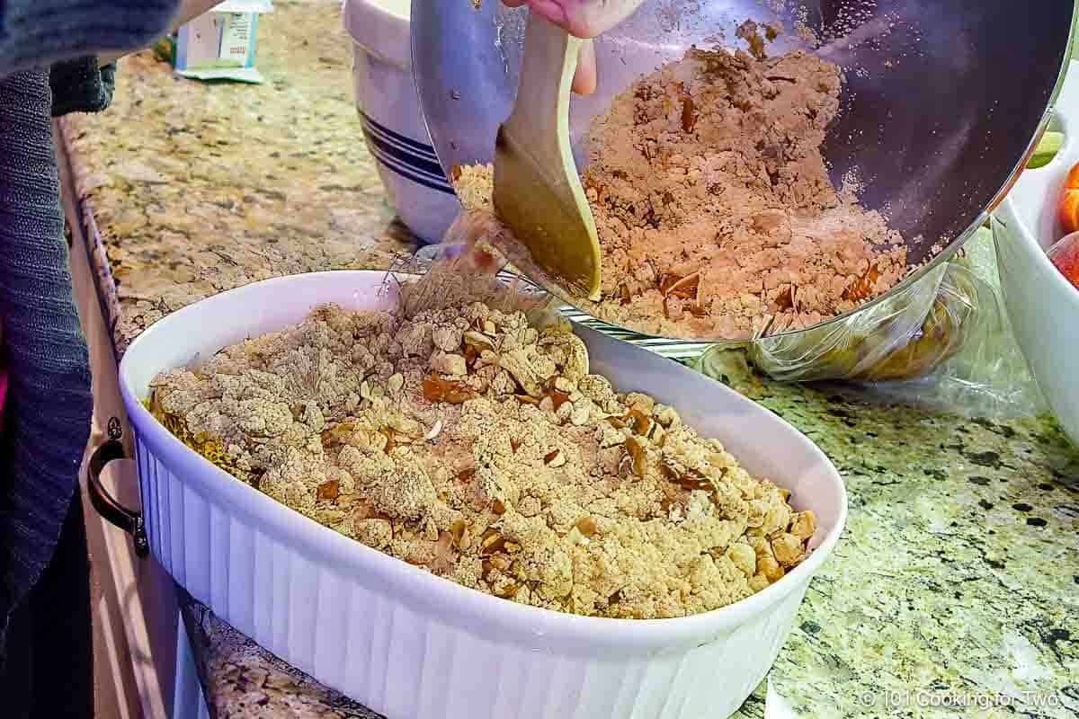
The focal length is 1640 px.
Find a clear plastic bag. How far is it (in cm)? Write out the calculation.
Pixel: (917, 345)
Endpoints: (700, 361), (1014, 341)
Span in pixels = √((1014 − 700)² + (361 − 341)²) = 315 px
Actual span ≈ 16.9 cm
Distance = focal length × actual span ÷ span in pixels = 1640 × 16.9 ÷ 315 = 88.0 cm
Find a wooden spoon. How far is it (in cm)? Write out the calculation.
Pixel: (546, 168)
Endpoints: (533, 13), (557, 287)
Span in pixels = √((557 − 533)² + (287 − 13)²) = 275 px
Actual span ≈ 12.0 cm
Distance = focal length × actual span ÷ span in pixels = 1640 × 12.0 ÷ 275 = 71.6 cm
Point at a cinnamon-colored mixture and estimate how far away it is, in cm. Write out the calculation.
Pixel: (490, 460)
Endpoints: (156, 379), (803, 552)
Span in pixels = √((803 − 156)² + (552 − 379)²) = 670 px
Actual span ≈ 28.2 cm
Distance = focal length × actual span ÷ span in pixels = 1640 × 28.2 ÷ 670 = 69.0 cm
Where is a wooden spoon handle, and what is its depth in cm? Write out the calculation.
Pixel: (546, 91)
Endpoints: (546, 20), (546, 157)
Span in pixels = 157 − 20 = 137 px
Actual span ≈ 5.9 cm
Distance = focal length × actual span ÷ span in pixels = 1640 × 5.9 ÷ 137 = 70.6 cm
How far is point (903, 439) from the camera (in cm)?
87.1
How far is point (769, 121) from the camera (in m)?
0.727
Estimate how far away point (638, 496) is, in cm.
68.8
